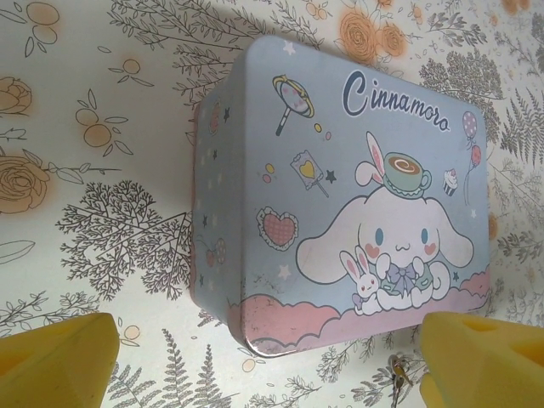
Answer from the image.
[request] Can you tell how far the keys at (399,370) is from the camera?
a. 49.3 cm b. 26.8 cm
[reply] b
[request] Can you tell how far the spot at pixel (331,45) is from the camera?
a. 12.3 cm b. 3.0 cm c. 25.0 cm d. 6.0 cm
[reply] c
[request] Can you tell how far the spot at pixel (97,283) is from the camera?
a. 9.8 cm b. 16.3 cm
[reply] b
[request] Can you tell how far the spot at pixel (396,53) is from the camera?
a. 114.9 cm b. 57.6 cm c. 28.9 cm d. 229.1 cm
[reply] c
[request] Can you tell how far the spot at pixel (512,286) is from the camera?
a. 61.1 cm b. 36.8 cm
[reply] b
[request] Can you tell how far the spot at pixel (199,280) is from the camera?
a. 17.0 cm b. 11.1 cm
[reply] a
